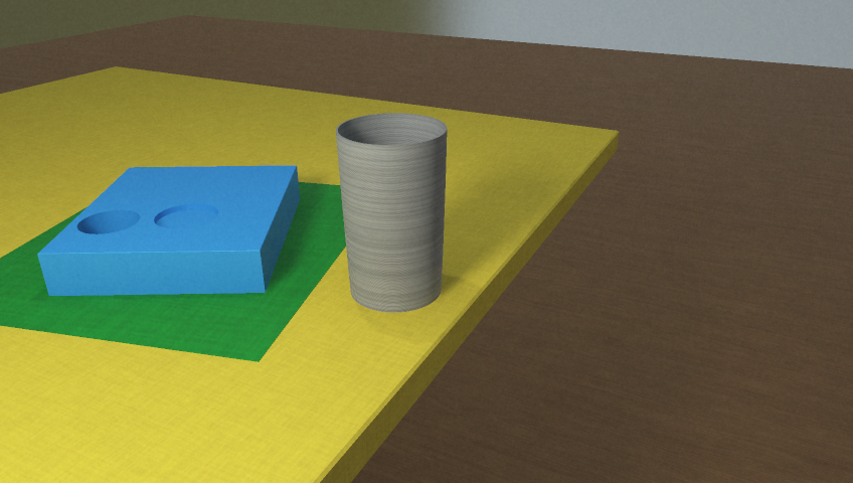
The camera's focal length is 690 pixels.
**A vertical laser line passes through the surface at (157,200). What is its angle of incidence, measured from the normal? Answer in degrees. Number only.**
0

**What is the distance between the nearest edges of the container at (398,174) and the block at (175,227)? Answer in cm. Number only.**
7

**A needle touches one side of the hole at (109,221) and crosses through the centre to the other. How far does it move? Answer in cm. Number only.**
5

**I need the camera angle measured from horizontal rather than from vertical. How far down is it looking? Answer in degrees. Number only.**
26

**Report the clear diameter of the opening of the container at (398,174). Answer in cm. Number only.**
8

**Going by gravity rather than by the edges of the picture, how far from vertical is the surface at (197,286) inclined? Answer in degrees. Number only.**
0

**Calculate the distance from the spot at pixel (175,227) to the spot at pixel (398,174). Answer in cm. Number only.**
23

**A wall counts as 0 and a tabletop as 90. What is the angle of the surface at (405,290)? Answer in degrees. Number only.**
2

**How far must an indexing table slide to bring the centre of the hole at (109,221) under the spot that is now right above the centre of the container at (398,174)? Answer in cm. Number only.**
25

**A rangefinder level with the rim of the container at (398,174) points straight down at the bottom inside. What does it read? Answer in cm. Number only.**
13

